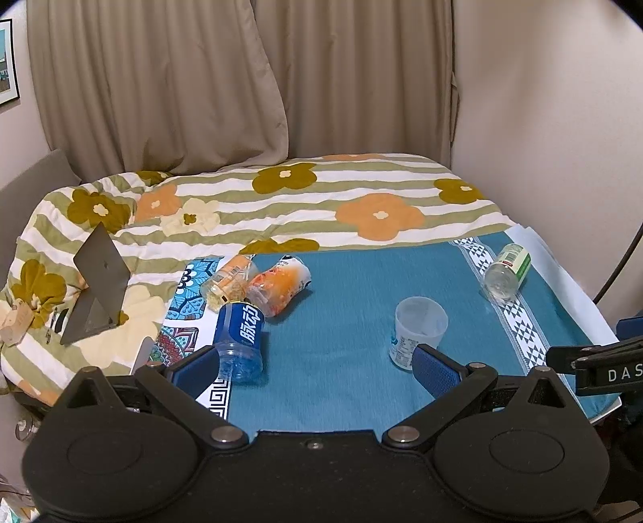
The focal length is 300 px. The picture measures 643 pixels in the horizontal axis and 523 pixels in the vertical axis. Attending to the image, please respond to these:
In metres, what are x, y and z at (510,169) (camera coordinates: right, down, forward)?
(0.781, -0.442, 0.959)

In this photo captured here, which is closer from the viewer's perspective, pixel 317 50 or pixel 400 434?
pixel 400 434

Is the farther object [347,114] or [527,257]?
[347,114]

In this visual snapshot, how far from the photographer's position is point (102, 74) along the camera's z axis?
3.056ft

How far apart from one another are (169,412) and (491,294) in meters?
0.479

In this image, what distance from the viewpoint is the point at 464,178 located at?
132.0 cm

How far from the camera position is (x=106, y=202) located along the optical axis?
3.453 feet

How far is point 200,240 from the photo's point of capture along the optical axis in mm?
918

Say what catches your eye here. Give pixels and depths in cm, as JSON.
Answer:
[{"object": "grey folded stand", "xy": [97, 282], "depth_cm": 60.0}, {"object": "pale orange-labelled bottle", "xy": [227, 278], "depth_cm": 40.8}]

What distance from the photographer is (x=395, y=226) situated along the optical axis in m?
0.892

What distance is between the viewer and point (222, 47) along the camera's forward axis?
97.0 centimetres

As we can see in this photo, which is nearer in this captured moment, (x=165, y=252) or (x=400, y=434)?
(x=400, y=434)

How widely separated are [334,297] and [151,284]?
59.5 centimetres

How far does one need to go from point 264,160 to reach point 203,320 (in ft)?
3.537

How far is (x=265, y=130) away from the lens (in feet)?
4.082

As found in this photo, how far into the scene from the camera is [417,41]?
1046 millimetres

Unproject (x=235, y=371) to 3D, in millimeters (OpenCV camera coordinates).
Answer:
(-93, 107, 329)

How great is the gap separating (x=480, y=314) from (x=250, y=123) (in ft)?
4.149
